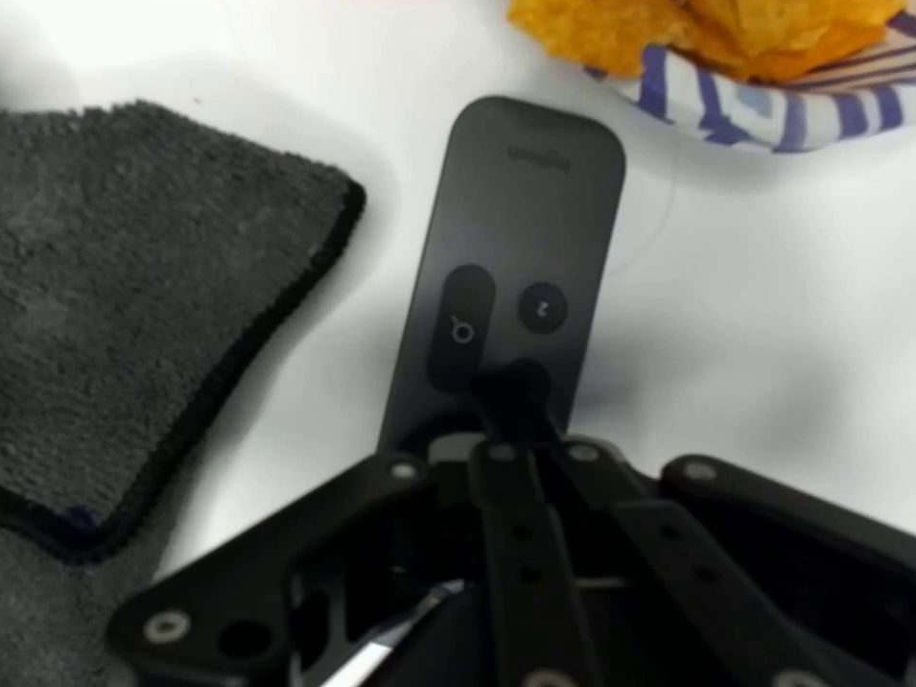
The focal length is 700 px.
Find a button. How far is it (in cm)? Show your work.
Pixel: (543, 310)
Edges: (524, 290), (561, 326)
Span in pixels = sqrt((561 - 524)**2 + (326 - 290)**2) = 52 px
True span ~ 1.4 cm
Depth = focal length * true span / span in pixels = 700 * 1.4 / 52 = 18.8 cm
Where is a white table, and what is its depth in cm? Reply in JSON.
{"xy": [806, 303], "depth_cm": 18.9}
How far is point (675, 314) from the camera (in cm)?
18.7
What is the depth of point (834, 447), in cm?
19.1
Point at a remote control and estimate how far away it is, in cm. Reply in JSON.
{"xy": [523, 212], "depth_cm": 18.1}
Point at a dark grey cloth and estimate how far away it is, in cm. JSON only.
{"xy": [39, 255], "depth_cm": 13.6}
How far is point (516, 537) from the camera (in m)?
0.096
